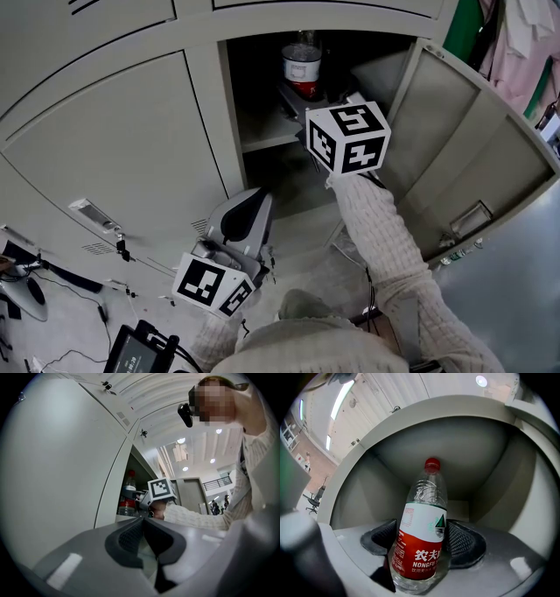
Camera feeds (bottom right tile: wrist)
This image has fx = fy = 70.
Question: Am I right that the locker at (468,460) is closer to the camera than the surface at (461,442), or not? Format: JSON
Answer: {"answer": false}

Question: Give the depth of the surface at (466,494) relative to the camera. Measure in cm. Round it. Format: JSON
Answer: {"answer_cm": 26}

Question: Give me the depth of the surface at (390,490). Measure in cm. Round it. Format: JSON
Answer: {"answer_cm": 22}

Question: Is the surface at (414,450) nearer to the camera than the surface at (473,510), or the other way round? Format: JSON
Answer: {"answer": "surface at (414,450)"}

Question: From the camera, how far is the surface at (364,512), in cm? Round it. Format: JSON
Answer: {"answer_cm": 13}

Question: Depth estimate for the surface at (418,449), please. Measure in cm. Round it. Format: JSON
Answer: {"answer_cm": 13}

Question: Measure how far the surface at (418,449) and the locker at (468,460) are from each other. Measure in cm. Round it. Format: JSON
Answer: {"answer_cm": 11}

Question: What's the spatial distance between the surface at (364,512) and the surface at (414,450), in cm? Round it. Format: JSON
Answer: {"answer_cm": 20}

